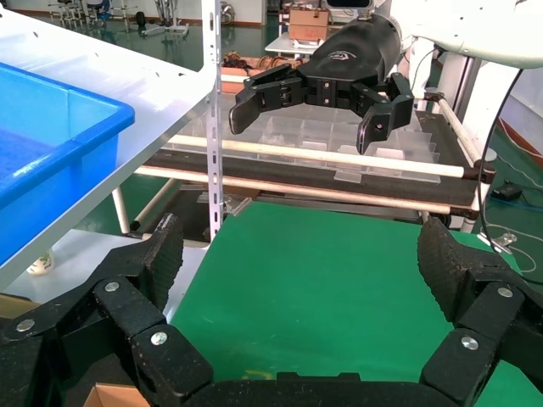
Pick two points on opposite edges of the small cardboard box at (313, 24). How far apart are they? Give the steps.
True size ≈ 34.4 cm
Endpoints: (289, 24), (327, 25)
Size in the image = √((327 − 289)² + (25 − 24)²) = 38 px
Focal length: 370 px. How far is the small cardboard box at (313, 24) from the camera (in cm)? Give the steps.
Depth = focal length × true size / size in the image = 370 × 34.4 / 38 = 334.9 cm
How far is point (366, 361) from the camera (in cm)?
52.8
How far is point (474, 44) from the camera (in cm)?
51.4
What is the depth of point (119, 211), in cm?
123.5
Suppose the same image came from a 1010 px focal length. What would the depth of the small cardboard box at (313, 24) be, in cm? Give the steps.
Depth = focal length × true size / size in the image = 1010 × 34.4 / 38 = 914.3 cm
